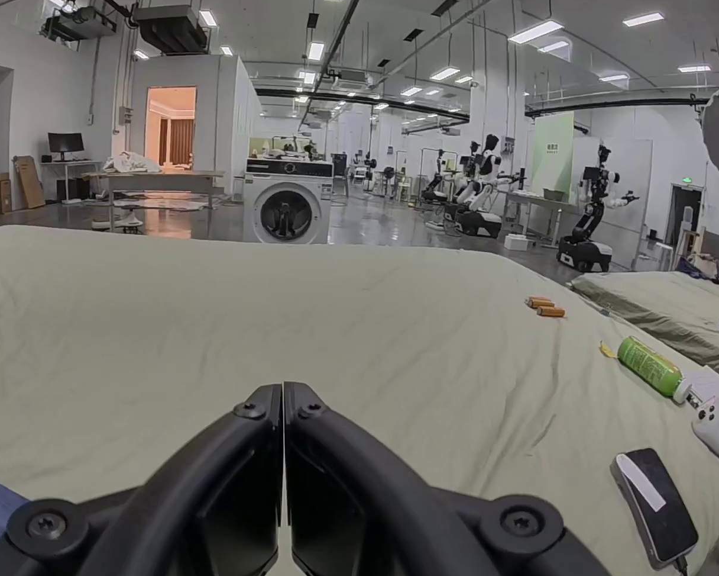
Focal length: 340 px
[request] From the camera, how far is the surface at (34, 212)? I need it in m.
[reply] 3.299 meters
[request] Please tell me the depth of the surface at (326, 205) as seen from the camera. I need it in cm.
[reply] 221.7 centimeters
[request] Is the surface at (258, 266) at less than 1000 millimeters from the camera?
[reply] yes
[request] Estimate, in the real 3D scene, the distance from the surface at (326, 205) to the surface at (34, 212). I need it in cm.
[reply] 476.6 centimeters
